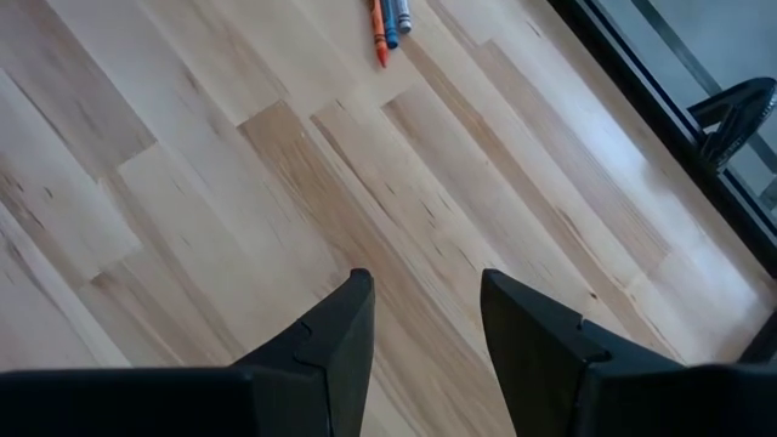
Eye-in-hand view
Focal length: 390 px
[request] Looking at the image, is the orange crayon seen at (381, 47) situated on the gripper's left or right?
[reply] Left.
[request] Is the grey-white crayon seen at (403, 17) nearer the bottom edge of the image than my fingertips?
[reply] No.
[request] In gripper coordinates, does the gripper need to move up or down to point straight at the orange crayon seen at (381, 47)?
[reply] Up.
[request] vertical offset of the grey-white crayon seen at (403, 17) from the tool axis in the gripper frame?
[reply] Up 9.4 centimetres.
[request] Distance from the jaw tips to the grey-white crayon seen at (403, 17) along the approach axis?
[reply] 23.4 centimetres.
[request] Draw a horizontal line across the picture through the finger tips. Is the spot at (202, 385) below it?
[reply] Yes.
